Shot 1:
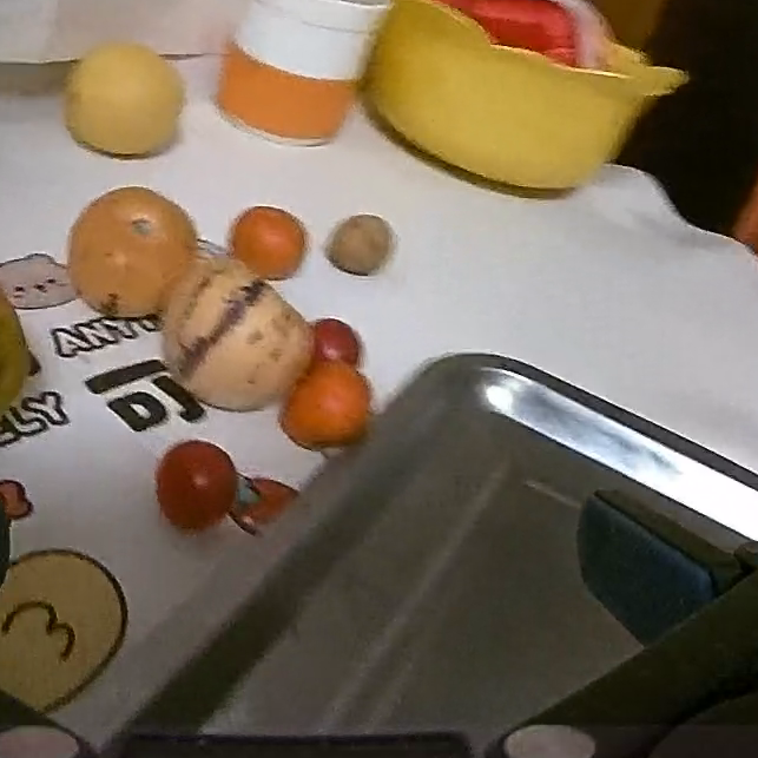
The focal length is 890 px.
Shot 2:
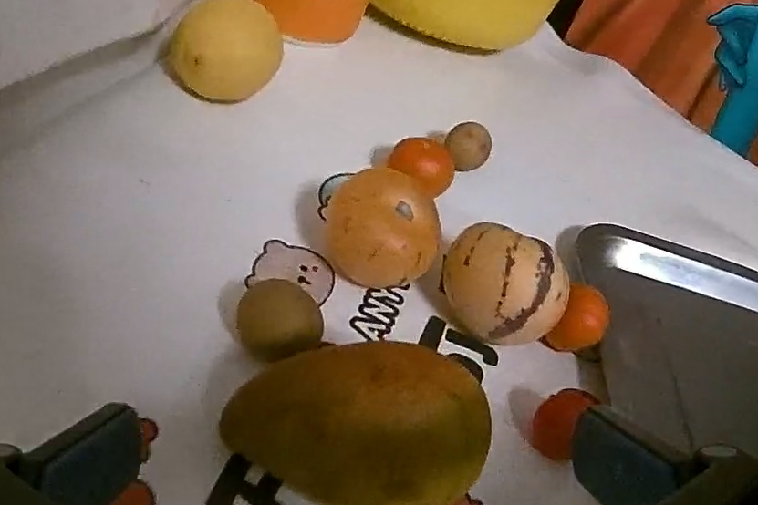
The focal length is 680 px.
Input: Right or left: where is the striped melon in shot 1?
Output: Left.
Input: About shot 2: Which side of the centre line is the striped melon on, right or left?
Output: Right.
